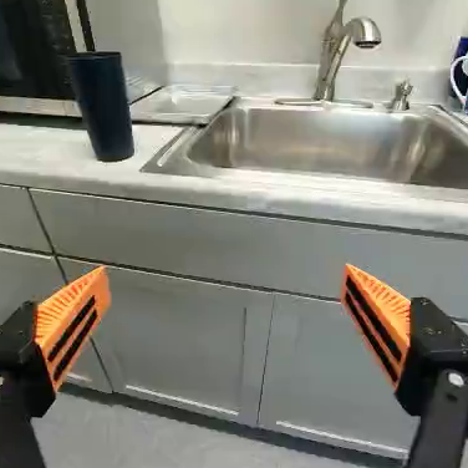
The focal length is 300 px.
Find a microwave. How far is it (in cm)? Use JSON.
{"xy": [25, 8], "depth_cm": 54.9}
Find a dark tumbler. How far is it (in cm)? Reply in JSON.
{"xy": [96, 71], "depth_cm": 44.1}
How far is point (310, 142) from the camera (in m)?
0.841
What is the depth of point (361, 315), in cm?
15.6
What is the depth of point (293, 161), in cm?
87.1
